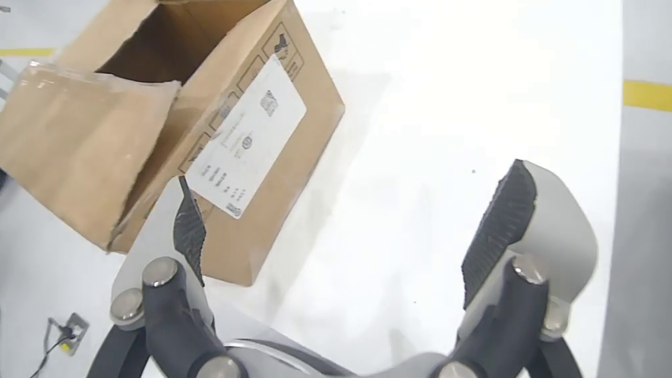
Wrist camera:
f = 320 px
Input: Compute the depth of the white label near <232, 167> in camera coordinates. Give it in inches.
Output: The depth is 10.2 in.
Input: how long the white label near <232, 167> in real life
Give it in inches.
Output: 4.9 in.
